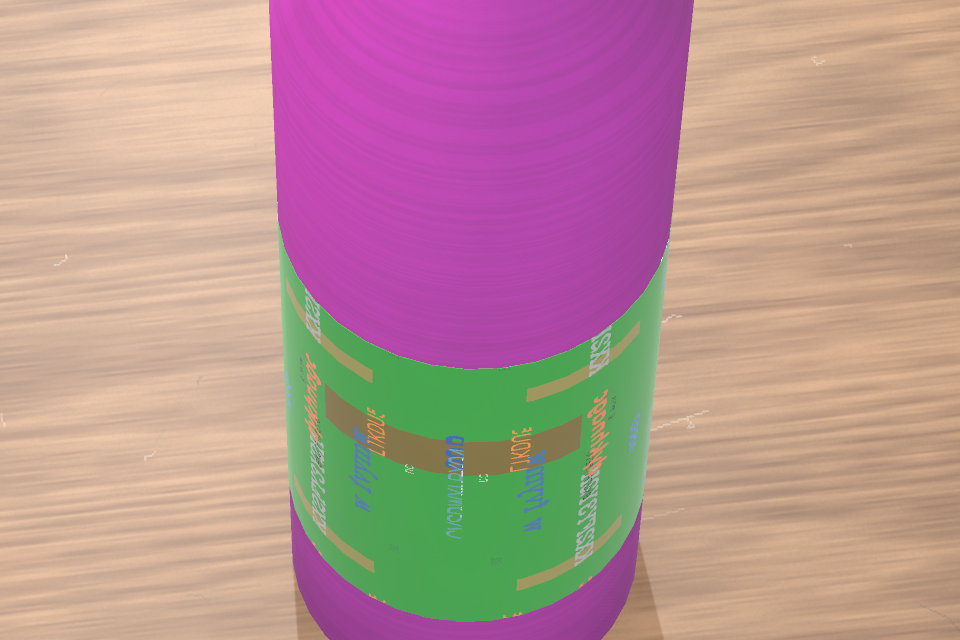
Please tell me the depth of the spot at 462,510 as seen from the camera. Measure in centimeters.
93.9 cm.
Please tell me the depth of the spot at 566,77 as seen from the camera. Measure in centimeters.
81.7 cm.
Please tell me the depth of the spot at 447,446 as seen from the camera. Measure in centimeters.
91.6 cm.
